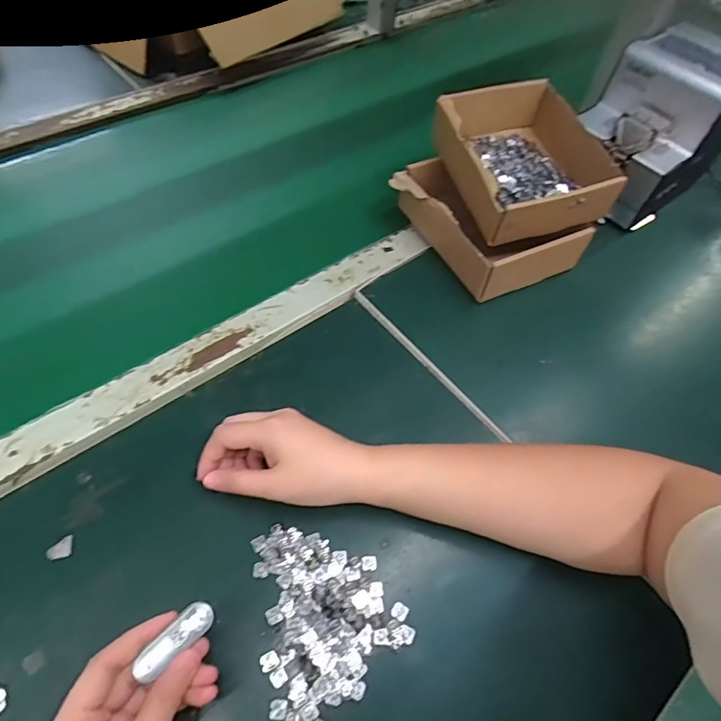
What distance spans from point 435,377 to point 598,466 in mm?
155

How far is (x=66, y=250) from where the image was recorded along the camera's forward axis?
0.549 metres

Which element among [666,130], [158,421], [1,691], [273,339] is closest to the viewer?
[1,691]

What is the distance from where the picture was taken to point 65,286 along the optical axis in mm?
537

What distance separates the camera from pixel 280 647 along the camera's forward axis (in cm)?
32.0

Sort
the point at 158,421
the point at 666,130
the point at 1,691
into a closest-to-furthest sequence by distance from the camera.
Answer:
the point at 1,691 < the point at 158,421 < the point at 666,130

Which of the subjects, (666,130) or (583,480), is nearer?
(583,480)

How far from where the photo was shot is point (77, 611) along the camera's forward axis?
0.329 m

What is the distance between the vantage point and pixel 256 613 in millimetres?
332

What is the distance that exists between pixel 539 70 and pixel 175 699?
0.826 m

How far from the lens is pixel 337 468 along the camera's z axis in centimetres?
34.9

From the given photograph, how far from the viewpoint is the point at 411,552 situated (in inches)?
14.27

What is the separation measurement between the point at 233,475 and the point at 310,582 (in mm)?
93

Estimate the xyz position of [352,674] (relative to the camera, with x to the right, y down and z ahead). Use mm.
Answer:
(-5, 204, 315)

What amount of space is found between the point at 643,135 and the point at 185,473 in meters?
0.553

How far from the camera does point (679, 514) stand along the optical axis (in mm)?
314

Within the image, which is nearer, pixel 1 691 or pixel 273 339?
pixel 1 691

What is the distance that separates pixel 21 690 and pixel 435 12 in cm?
106.2

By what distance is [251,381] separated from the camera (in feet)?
1.428

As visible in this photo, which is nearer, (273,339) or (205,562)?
(205,562)

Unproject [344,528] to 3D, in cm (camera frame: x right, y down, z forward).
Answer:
(-1.2, 12.7, 36.6)

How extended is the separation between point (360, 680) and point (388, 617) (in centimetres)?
4.1

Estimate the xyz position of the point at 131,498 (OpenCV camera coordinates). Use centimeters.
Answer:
(-17.5, 10.6, 37.0)
